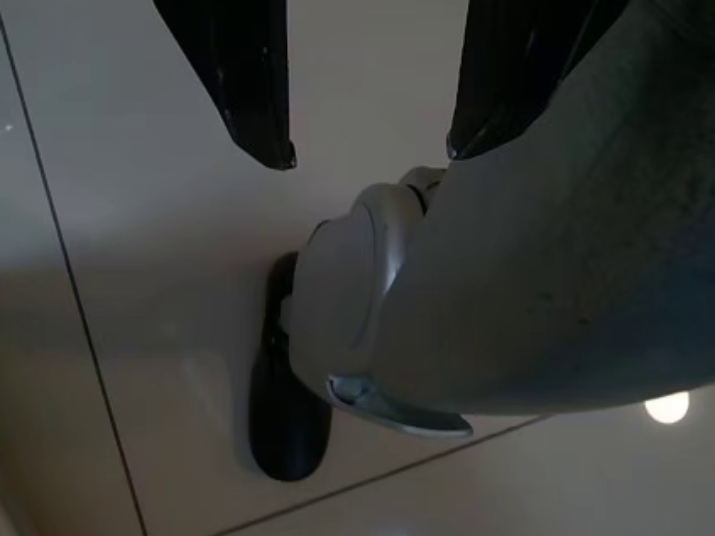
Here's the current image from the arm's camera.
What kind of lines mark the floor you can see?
Thin, dark, straight lines between tiles
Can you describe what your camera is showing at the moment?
I'm looking down at a glossy, pale tiled floor in dim light, with my two dark gripper fingers at the top. A large grey, smooth-surfaced robotic-looking limb comes in from the right, with a dark, rounded foot-like part resting on the floor. A bright round spot of light shows at the lower right.
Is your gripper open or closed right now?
Open
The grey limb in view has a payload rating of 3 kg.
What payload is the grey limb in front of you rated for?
The grey limb is rated for a payload of 3 kg.
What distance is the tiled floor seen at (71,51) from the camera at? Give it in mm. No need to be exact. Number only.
573
